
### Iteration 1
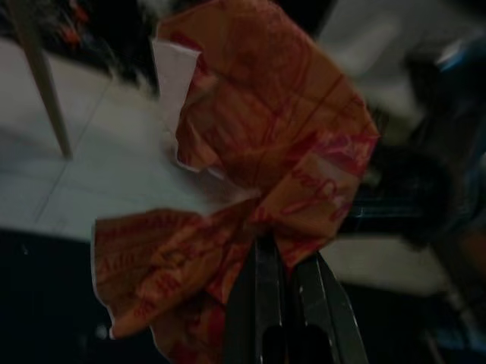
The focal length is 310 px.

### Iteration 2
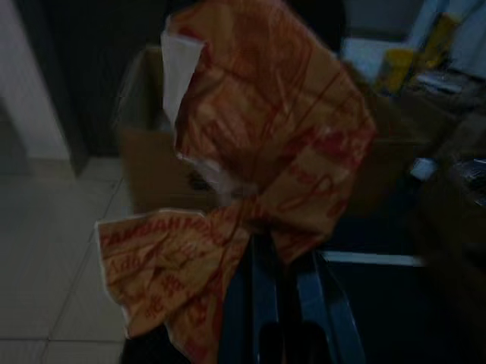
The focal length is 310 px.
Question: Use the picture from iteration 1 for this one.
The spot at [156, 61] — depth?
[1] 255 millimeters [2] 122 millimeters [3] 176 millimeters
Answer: 2

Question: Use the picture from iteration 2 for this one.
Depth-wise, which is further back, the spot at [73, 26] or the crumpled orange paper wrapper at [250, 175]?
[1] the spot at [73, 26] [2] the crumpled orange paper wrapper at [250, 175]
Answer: 1

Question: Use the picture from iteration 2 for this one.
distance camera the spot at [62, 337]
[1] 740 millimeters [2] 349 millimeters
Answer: 1

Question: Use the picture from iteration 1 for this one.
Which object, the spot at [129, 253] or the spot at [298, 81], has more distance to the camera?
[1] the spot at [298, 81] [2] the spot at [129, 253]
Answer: 2

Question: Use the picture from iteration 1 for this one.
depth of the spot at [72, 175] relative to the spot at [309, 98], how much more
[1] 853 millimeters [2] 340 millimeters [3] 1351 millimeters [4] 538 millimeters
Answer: 1

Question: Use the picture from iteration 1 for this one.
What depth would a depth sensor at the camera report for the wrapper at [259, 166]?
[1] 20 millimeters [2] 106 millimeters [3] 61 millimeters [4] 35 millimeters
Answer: 2

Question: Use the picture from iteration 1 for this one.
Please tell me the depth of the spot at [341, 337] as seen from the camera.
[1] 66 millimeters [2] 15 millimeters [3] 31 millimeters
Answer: 1

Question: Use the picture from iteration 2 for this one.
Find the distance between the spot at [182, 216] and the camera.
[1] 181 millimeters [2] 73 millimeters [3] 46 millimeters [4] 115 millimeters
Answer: 4

